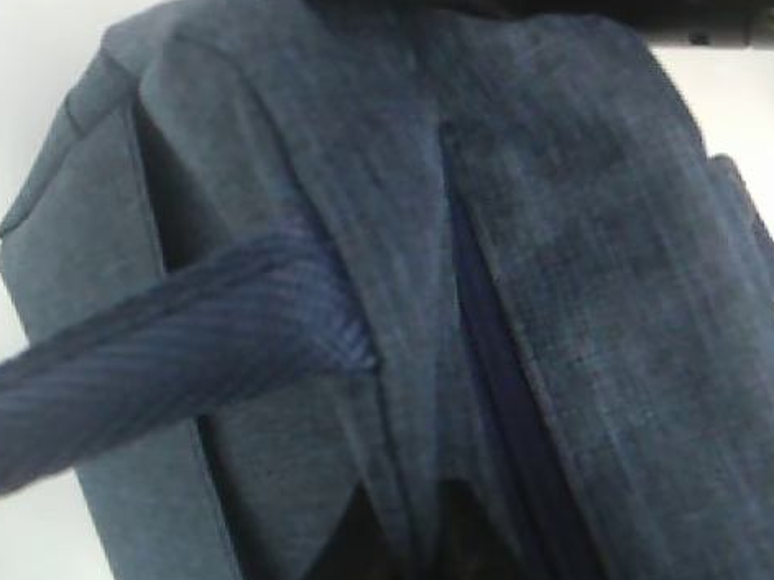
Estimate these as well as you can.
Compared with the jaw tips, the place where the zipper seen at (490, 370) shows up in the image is higher.
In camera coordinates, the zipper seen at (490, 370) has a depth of 105 mm.
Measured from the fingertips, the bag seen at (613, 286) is 47 mm away.
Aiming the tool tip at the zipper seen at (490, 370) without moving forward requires 9 mm right and 29 mm up.
